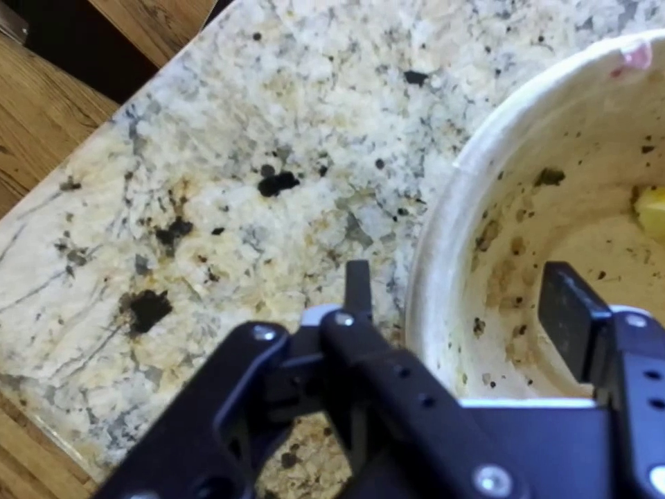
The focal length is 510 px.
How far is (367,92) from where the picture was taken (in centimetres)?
22.4

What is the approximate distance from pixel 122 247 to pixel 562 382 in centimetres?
20.2

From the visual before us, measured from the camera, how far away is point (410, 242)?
22.5 centimetres

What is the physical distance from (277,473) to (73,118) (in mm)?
1126

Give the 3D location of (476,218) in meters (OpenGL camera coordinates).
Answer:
(0.049, 0.011, -0.170)

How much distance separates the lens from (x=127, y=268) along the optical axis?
0.743ft

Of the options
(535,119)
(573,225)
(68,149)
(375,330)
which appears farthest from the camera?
(68,149)

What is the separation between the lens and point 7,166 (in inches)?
45.09

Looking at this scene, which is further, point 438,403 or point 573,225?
point 573,225

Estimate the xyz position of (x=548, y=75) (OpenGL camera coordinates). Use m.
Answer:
(0.070, 0.057, -0.161)

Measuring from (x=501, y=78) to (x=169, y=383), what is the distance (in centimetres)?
20.0

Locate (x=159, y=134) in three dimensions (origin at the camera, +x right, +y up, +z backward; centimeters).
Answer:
(-7.4, 4.9, -22.5)

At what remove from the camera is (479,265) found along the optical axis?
0.20 meters

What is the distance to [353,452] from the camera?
11.1cm

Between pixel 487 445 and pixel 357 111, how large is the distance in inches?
6.94

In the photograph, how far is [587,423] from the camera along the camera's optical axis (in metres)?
0.09

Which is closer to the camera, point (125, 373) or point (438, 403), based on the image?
point (438, 403)

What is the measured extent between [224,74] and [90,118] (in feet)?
3.46

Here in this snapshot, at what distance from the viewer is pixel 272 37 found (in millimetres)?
223

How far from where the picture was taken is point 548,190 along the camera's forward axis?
21.1 centimetres

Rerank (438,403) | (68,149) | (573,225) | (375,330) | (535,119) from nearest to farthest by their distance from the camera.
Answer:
(438,403) → (375,330) → (535,119) → (573,225) → (68,149)

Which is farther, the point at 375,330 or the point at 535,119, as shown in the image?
the point at 535,119

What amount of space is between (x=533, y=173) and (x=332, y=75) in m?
0.10
